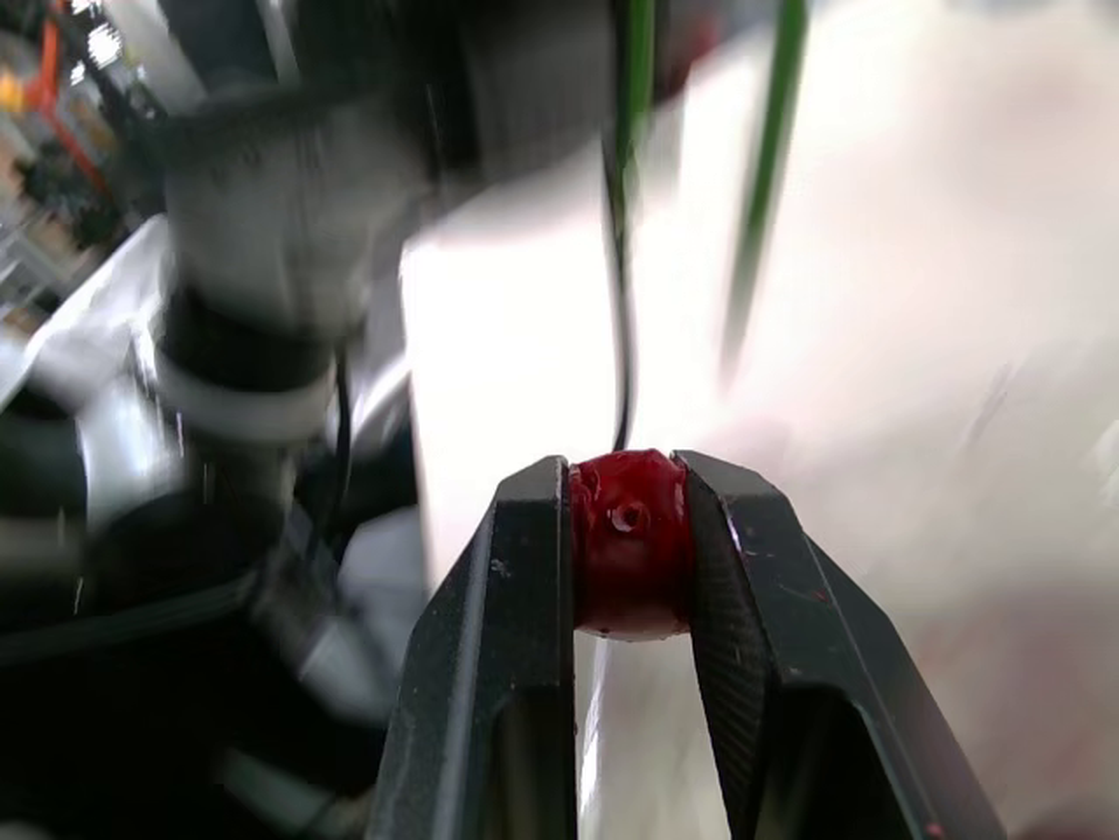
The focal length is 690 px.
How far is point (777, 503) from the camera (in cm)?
7.6
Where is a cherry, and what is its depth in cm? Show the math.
Pixel: (626, 541)
Edges: (627, 451), (637, 636)
Size in pixels = √((637 - 627)² + (636 - 451)²) = 185 px
Physical size ≈ 2.4 cm
Distance from the camera = focal length · physical size / size in pixels = 690 · 2.4 / 185 = 9.0 cm
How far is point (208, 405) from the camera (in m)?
0.233
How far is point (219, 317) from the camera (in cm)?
21.4
